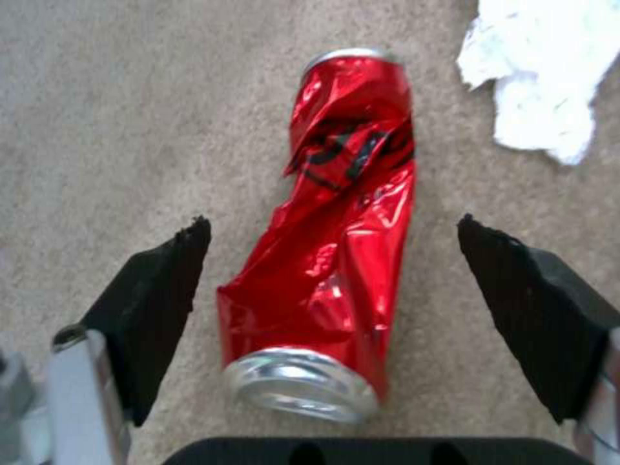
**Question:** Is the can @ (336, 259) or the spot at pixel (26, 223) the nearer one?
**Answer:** can @ (336, 259)

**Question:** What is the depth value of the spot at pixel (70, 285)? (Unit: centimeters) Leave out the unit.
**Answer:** 17.8

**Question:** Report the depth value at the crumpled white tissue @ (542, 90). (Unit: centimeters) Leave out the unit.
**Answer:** 14.9

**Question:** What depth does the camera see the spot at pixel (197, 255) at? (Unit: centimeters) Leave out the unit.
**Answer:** 11.4

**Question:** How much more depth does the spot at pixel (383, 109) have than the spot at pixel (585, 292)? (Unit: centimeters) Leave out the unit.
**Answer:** 5.6

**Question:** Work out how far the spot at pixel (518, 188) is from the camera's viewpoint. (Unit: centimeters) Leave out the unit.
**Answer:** 14.5

